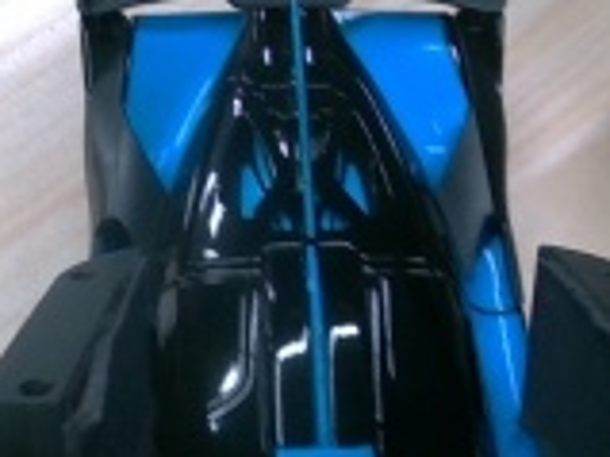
**Give me the depth of the spot at pixel 374,355. (in m) Use a full sentence.**
The camera sees the spot at pixel 374,355 at a depth of 0.092m.

**Relative to the camera, is the spot at pixel 109,312 nearer than the spot at pixel 105,228?**
yes

**Which is nearer to the camera, would you say: the spot at pixel 147,120 or the spot at pixel 232,432? Use a full sentence.**
Comparing the spot at pixel 147,120 with the spot at pixel 232,432, the nearer to the camera is the spot at pixel 232,432.

